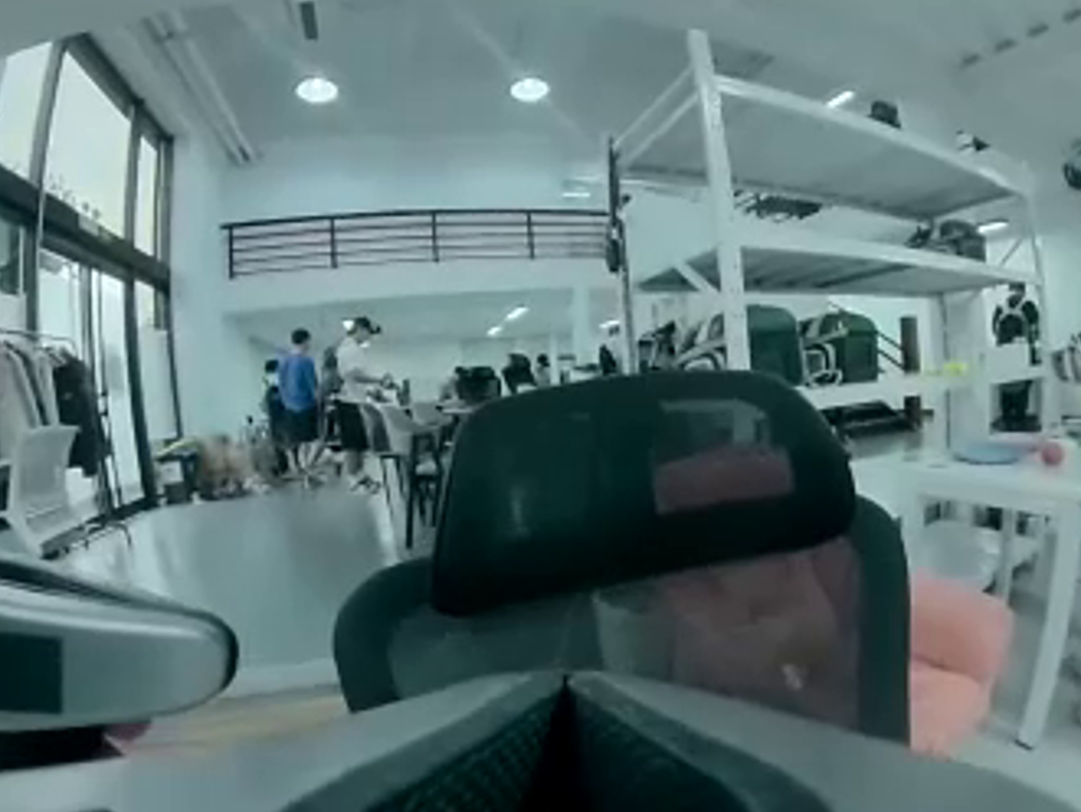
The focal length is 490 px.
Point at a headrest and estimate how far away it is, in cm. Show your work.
Pixel: (650, 476)
Edge pixels: (610, 382), (649, 575)
Size in the image = √((649 − 610)² + (575 − 382)²) = 197 px
Actual size ≈ 16.6 cm
Depth = focal length × actual size ÷ size in the image = 490 × 16.6 ÷ 197 = 41.3 cm
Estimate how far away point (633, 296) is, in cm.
167.4
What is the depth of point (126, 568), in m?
2.58
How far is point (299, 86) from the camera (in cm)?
510.0
